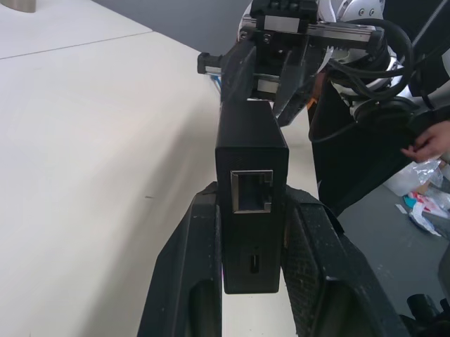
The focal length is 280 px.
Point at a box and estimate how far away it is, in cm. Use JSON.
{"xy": [249, 169], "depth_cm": 7.7}
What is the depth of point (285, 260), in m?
0.083
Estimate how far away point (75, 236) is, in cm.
16.9
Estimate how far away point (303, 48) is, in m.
0.165
